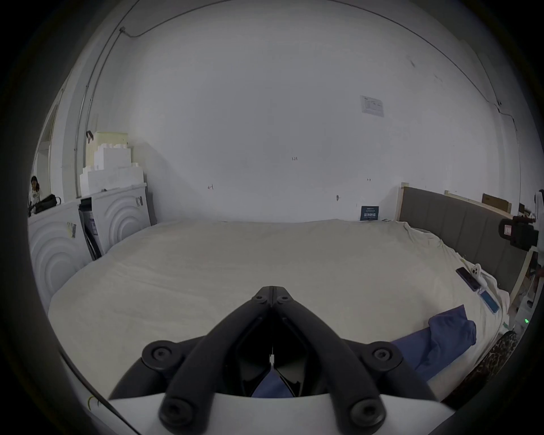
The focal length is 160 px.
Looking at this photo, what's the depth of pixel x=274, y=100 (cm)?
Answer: 98.4cm
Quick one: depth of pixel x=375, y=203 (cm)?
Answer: 116.6cm
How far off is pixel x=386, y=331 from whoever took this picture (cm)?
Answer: 27.6cm
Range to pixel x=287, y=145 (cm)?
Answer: 108.1cm
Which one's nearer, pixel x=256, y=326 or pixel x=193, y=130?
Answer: pixel x=256, y=326
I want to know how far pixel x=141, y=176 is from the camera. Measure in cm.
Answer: 107.3cm
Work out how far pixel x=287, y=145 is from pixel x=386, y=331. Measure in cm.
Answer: 116.5cm
